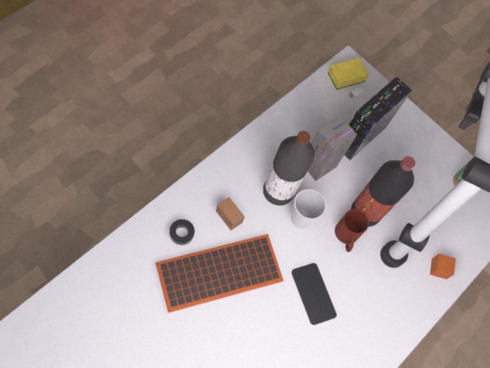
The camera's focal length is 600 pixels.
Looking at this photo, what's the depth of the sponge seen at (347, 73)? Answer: ~1.80 m
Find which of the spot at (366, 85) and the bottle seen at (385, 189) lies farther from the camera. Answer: the spot at (366, 85)
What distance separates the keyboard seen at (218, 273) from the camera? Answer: ~1.52 m
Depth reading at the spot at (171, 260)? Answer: ~1.52 m
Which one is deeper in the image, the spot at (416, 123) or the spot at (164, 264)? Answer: the spot at (416, 123)
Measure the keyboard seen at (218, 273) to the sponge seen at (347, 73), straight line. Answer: ~0.72 m
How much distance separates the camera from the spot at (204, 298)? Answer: ~1.49 m
